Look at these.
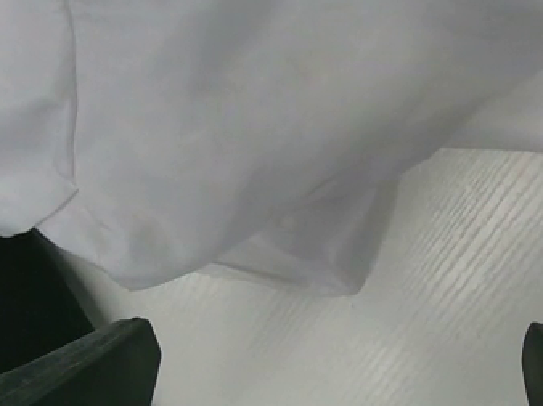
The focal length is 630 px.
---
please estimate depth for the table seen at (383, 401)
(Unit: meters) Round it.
0.30 metres
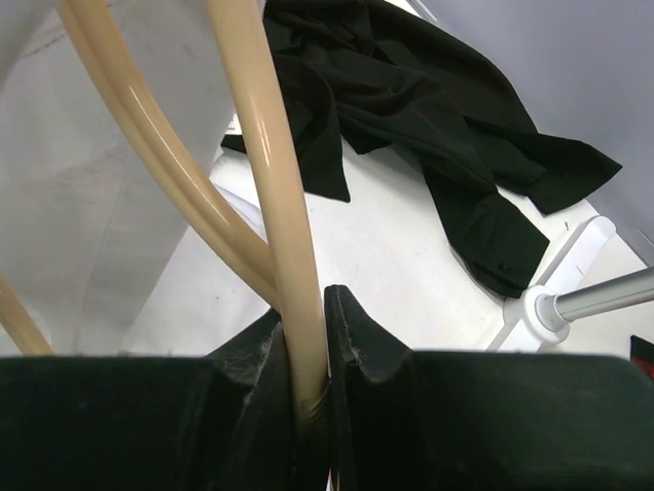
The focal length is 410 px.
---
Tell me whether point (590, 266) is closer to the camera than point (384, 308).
no
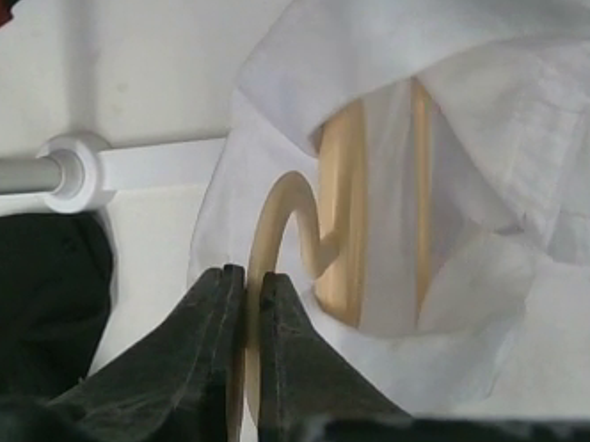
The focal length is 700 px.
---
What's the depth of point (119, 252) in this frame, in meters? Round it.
0.52 metres
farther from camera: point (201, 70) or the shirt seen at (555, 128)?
point (201, 70)
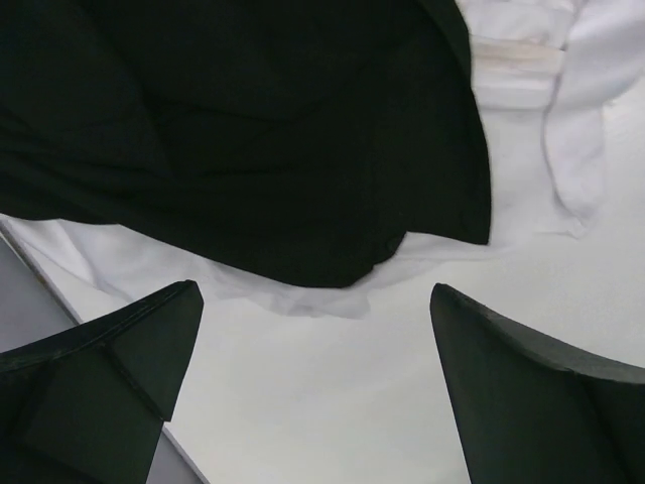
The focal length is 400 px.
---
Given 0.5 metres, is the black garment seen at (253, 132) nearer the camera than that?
yes
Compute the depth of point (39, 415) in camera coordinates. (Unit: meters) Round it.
0.07 metres
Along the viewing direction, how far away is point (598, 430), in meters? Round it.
0.06 metres
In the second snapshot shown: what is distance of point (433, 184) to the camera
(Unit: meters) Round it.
0.43 metres
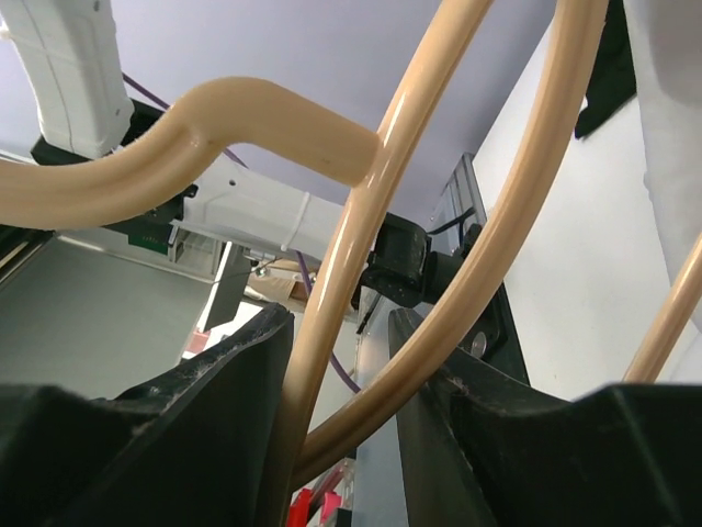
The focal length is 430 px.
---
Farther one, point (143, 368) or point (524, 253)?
point (143, 368)
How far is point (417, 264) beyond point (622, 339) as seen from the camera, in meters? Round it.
0.19 metres
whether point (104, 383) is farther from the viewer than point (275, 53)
yes
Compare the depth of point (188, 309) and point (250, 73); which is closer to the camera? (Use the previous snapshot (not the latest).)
point (188, 309)
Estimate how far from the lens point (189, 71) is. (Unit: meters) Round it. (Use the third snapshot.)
0.48 metres
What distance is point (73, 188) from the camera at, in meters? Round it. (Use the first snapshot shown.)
0.24 metres
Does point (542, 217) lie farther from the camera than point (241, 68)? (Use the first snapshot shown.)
yes
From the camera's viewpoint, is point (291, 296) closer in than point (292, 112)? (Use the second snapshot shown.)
yes
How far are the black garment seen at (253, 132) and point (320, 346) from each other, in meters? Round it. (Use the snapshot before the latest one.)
0.18 metres
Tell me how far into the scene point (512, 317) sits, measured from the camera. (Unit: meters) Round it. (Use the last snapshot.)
0.42 metres
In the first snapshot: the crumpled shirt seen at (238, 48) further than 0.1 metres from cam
yes
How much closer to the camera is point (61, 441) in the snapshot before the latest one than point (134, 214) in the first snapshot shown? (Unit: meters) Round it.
0.15 metres
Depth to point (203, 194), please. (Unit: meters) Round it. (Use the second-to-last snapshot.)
0.23 metres
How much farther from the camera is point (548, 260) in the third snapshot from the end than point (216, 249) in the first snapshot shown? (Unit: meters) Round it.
0.17 metres
